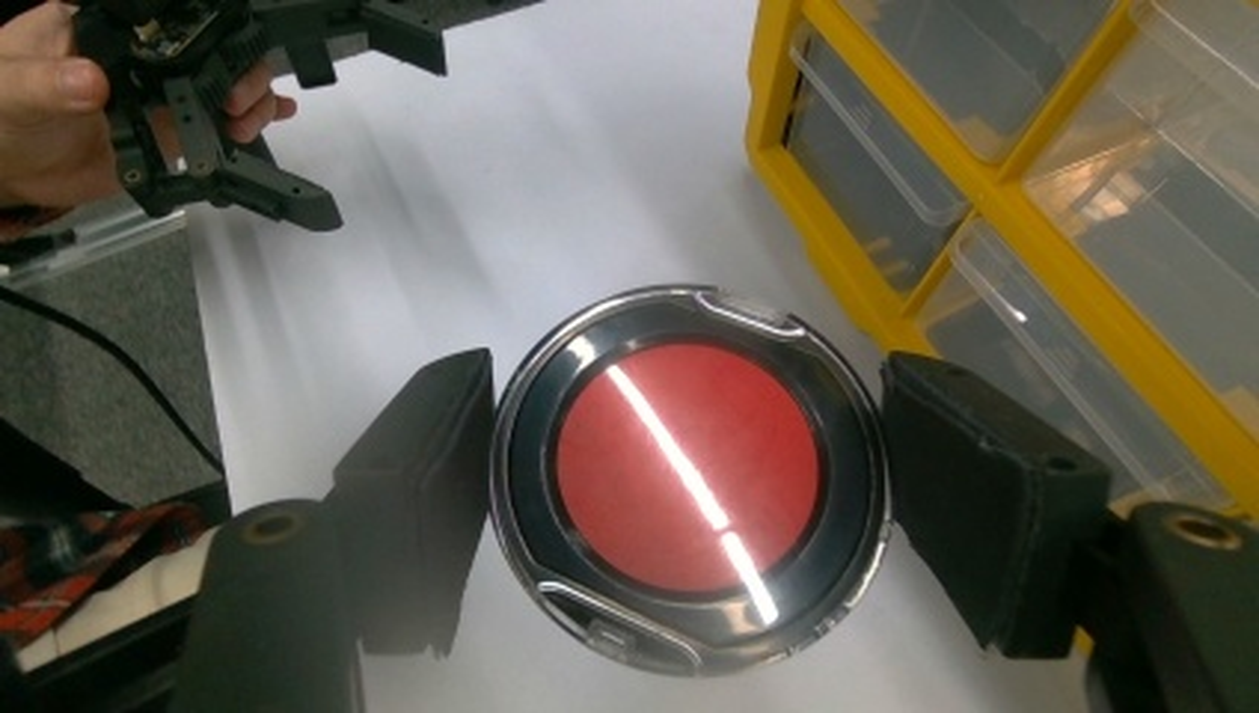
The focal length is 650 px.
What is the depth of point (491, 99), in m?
0.408
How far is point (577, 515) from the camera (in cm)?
8.3
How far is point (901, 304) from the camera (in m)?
0.308
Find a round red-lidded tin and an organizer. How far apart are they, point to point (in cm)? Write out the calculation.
Round red-lidded tin: at (687, 482), depth ≈ 8.3 cm
Organizer: at (1082, 295), depth ≈ 20.6 cm
Offset across the image ≈ 14.3 cm
Depth offset = 20.6 − 8.3 = 12.3 cm
Distance = √(offset across the image² + depth offset²) = √(14.3² + 12.3²) = 18.9 cm
